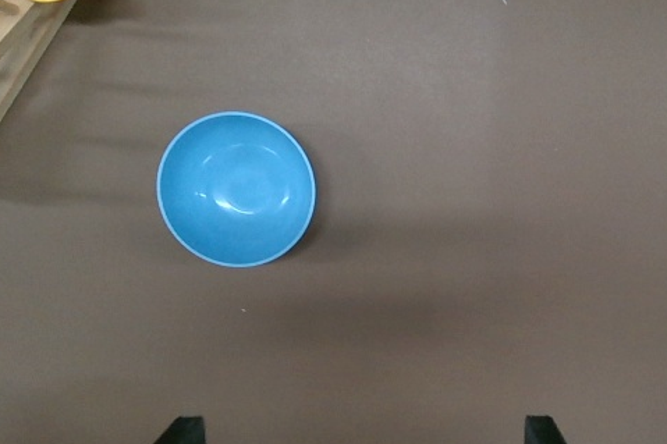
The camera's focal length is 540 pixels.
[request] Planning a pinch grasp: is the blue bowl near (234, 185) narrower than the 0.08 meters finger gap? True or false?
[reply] False.
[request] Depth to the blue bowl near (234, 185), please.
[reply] I'd say 0.503 meters.
